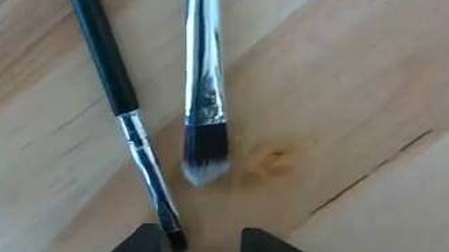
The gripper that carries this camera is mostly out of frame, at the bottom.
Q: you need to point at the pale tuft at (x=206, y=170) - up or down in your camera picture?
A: Up
